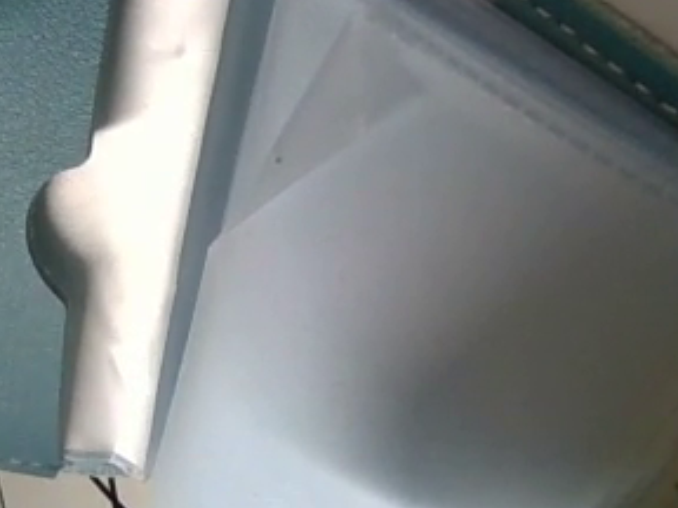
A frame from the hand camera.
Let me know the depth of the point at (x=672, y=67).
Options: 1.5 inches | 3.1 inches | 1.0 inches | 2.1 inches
3.1 inches
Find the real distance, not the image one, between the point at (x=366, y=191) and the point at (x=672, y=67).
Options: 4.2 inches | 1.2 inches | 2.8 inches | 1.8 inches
1.2 inches
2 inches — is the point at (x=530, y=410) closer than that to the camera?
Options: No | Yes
No
